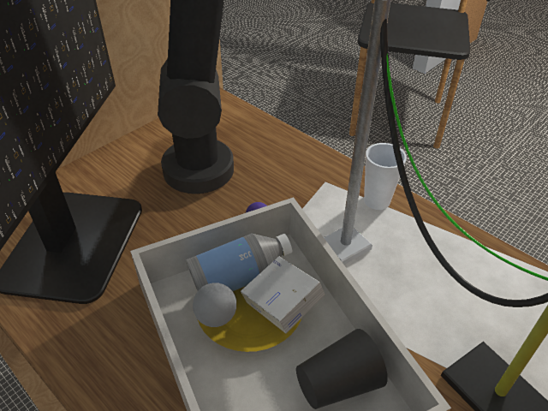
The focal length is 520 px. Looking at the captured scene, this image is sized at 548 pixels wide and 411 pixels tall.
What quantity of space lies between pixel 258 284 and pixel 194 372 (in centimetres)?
14.1

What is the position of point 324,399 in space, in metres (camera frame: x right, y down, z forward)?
(0.060, 0.227, 0.603)

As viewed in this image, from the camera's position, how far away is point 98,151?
1.02 m

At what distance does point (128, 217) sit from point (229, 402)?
1.217 ft

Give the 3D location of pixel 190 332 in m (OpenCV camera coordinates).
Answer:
(-0.116, 0.177, 0.722)

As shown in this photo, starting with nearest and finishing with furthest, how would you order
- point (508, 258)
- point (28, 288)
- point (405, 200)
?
point (28, 288), point (508, 258), point (405, 200)

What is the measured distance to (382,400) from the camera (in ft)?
2.14

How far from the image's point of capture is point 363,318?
690mm

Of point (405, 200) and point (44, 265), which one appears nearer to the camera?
point (44, 265)

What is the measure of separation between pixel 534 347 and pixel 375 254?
0.30 meters

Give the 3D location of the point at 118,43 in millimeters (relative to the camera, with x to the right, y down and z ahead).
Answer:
(-283, -295, 945)

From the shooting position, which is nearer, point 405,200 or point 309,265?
point 309,265

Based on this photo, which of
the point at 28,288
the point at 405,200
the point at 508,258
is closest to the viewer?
the point at 28,288

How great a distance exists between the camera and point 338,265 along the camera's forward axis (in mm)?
718

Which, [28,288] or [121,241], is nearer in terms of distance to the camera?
[28,288]

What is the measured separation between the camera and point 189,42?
29.92 inches

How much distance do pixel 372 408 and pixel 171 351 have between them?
259mm

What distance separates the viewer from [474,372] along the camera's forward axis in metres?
0.67

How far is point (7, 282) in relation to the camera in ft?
2.54

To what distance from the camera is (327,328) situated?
0.73 m

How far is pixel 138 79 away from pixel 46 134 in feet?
1.10

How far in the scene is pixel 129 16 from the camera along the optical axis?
3.067 ft

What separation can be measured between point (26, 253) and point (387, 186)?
589 millimetres
